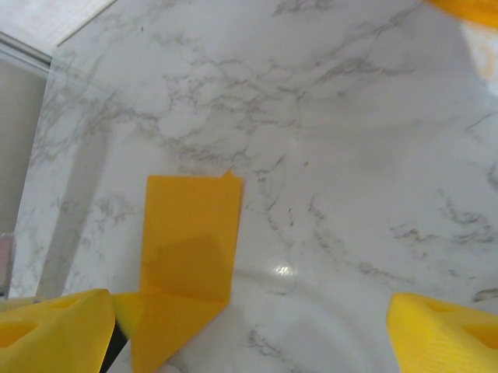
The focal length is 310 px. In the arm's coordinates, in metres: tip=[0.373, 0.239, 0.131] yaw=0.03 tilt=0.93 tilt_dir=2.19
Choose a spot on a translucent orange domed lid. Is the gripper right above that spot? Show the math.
Translucent orange domed lid: pixel (481, 12)
Where the gripper would land: (367, 295)
Error right in the picture: about 0.082 m
Error up in the picture: about 0.153 m
Picture right, in the arm's axes = (cos(yaw), sin(yaw)) = (cos(0.03), sin(0.03)) = (1.000, 0.030)
Picture up, in the arm's axes = (-sin(yaw), cos(yaw)) = (-0.030, 1.000)
Move = error right * picture right + error up * picture up = 0.082 * (1.000, 0.030) + 0.153 * (-0.030, 1.000) = (0.077, 0.155) m
Goal = tip + move = (0.373, 0.239) + (0.077, 0.155) = (0.450, 0.394) m
Length of the move = sqrt(0.077^2 + 0.155^2) = 0.173 m
Lined up (within 0.02 m)? 0.173 >= 0.02, so no
